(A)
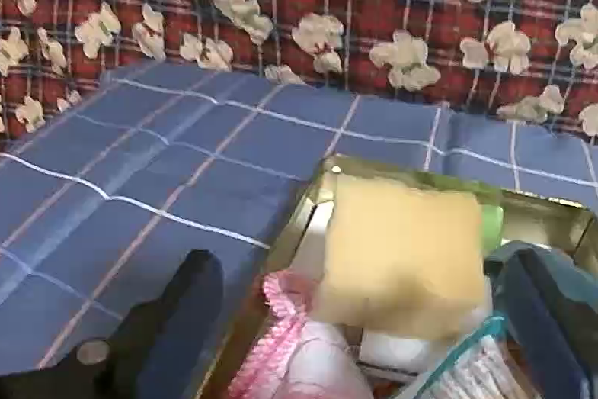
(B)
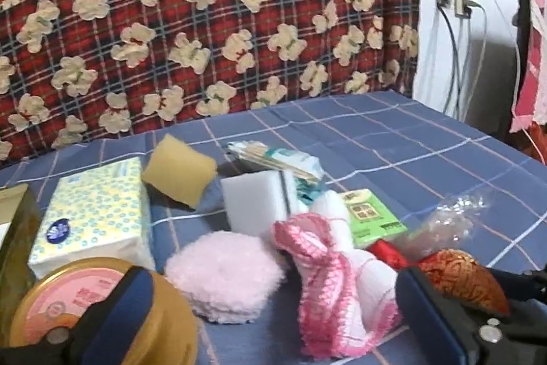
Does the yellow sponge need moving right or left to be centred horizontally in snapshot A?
left

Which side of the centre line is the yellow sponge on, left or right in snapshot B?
left

